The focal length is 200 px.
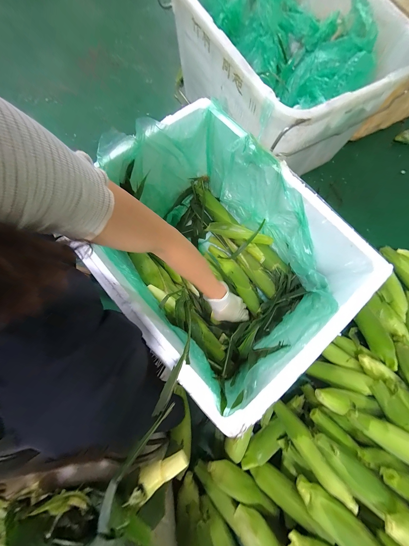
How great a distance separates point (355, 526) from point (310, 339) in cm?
42.5

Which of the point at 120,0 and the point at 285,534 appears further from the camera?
the point at 120,0

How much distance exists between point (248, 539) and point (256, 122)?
3.328 feet

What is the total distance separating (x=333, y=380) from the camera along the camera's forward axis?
21.62 inches

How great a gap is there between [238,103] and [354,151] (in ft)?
1.96

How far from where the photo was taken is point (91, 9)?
1075 mm

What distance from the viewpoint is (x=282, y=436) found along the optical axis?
52.2 cm

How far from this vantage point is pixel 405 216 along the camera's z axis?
0.79m

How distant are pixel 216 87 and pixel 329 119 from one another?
1.211 feet

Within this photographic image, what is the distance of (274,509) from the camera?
1.599 feet

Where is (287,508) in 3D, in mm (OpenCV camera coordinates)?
(194, 547, 447)

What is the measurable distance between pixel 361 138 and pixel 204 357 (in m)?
1.10

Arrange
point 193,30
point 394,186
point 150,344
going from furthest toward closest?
point 394,186, point 193,30, point 150,344

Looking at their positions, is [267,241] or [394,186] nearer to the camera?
[267,241]

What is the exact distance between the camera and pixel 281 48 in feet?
1.97

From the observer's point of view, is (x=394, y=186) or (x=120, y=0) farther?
(x=120, y=0)

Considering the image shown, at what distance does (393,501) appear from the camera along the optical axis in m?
0.39

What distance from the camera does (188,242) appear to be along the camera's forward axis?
1.263 feet

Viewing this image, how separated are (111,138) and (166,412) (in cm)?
49.9

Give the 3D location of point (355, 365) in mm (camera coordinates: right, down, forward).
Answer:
(453, 278, 572)

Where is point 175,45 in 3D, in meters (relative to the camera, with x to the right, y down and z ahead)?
(-0.124, -0.981, 0.860)

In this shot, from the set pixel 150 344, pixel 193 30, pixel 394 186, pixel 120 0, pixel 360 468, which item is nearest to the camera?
pixel 150 344

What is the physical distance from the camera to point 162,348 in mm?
349
